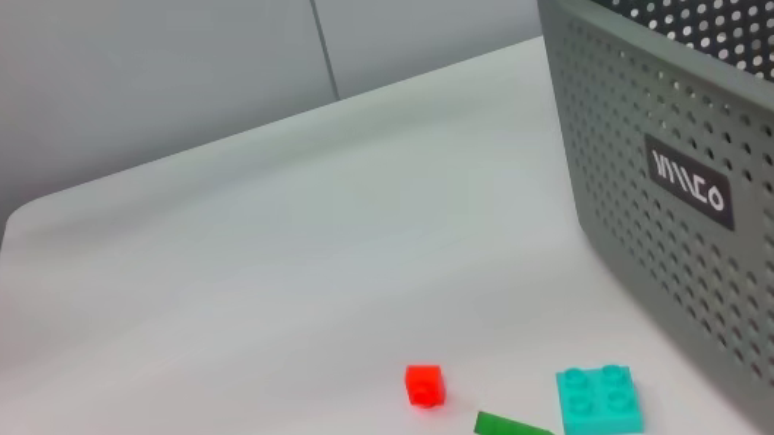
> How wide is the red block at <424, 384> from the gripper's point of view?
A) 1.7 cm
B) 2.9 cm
A
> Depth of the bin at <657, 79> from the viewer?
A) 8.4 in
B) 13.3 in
B
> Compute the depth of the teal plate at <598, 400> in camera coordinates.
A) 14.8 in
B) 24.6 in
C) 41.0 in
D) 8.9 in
A
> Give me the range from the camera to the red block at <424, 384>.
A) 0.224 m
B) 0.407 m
B
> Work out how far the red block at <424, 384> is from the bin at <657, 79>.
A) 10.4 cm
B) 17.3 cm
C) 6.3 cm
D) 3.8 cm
B
